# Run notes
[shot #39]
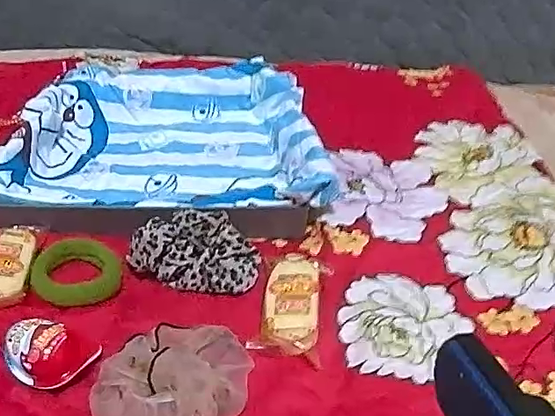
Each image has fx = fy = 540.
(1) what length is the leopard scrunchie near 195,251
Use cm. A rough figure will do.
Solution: approximately 10 cm
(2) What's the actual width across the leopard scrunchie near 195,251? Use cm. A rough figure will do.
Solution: approximately 7 cm
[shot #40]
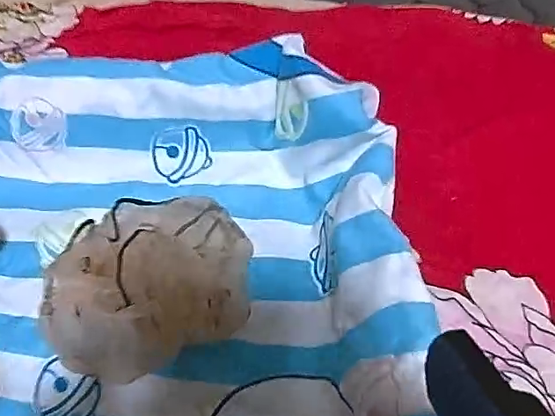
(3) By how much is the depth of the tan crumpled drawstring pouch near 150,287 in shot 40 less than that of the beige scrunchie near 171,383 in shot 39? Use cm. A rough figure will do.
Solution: 9 cm
